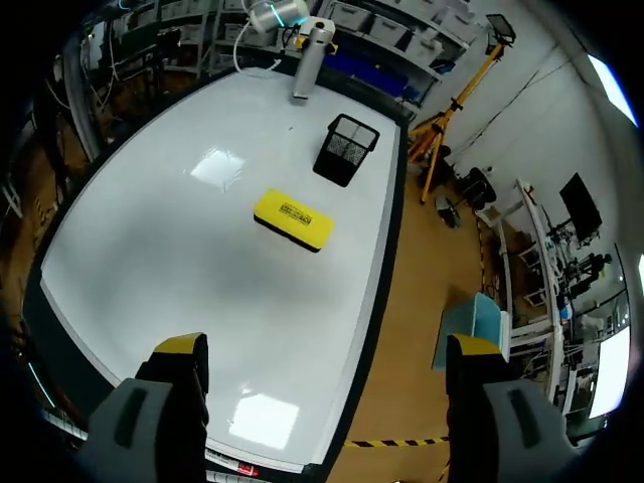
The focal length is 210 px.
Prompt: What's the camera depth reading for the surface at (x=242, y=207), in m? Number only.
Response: 0.29

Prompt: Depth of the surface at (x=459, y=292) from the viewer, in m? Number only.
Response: 1.45

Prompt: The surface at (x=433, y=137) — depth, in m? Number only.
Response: 1.51

